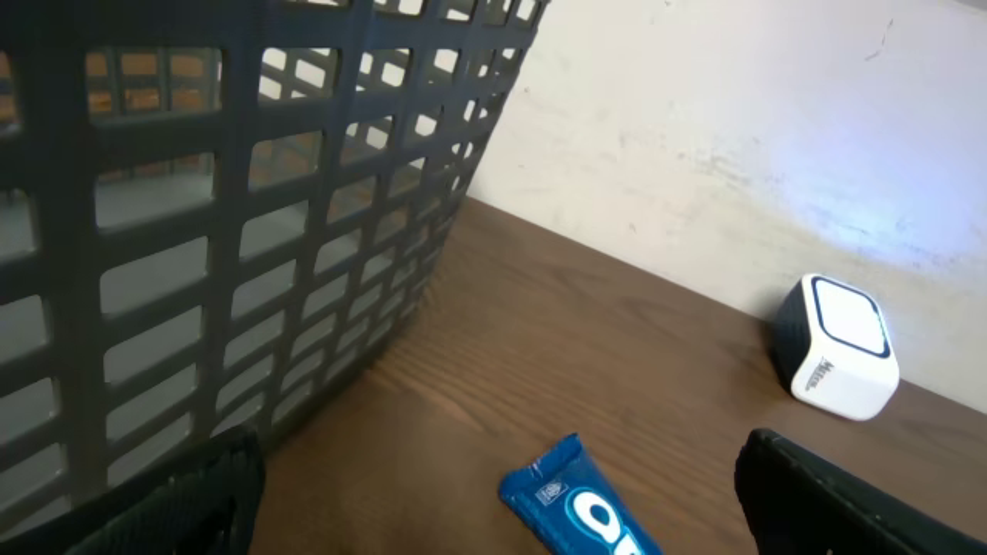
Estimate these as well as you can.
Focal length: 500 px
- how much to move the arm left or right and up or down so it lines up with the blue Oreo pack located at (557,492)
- Slide 3.4 cm to the right and 15.4 cm down.
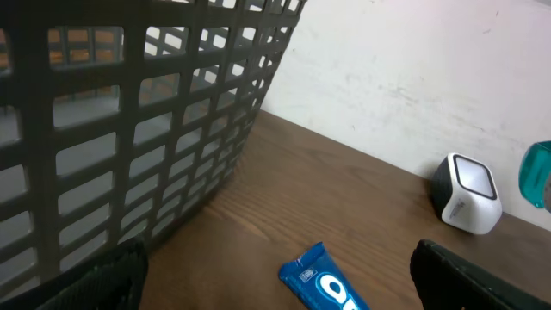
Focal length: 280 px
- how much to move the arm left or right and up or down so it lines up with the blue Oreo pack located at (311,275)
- Slide 3.4 cm to the right and 15.4 cm down.
